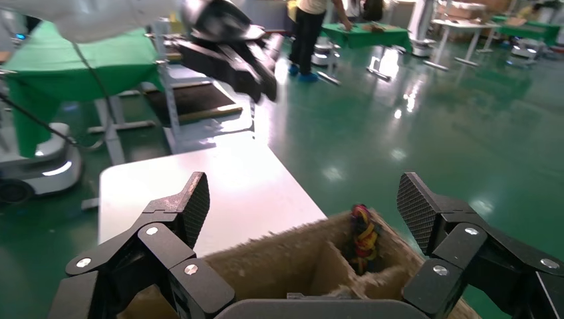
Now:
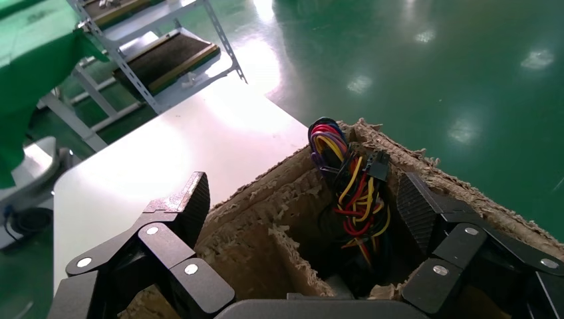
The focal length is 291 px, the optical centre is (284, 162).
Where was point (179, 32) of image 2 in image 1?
[211, 82]
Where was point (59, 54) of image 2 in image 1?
[132, 74]
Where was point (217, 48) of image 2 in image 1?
[241, 109]
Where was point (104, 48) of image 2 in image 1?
[163, 81]
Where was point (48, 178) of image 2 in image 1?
[48, 159]
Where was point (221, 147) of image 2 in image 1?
[246, 192]
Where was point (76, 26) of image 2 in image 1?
[155, 61]
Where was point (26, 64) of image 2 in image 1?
[104, 73]
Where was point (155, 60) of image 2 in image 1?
[186, 97]
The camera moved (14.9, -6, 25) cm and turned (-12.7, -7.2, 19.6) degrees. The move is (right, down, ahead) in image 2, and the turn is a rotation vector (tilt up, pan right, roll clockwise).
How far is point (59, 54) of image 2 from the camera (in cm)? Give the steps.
In image 1: (132, 74)
Lens distortion: small
Without the rotation = (132, 74) rotated by (12.7, 7.2, -19.6) degrees = (135, 60)
Disparity in x = 135 - 59 = 76 px
Pixels from centre = 135 - 284 = -149 px
Depth = (focal length · move right - pixels from centre · move ahead) / disparity = (291 · 14.9 - (-149) · 25) / 76 = (4335.9 - (-3725)) / 76 = 8060.9 / 76 = 106.1 cm
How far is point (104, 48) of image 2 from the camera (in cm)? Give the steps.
In image 1: (163, 81)
Lens distortion: small
Without the rotation = (163, 81) rotated by (12.7, 7.2, -19.6) degrees = (165, 55)
Disparity in x = 165 - 104 = 61 px
Pixels from centre = 165 - 284 = -119 px
Depth = (focal length · move right - pixels from centre · move ahead) / disparity = (291 · 14.9 - (-119) · 25) / 61 = (4335.9 - (-2975)) / 61 = 7310.9 / 61 = 119.9 cm
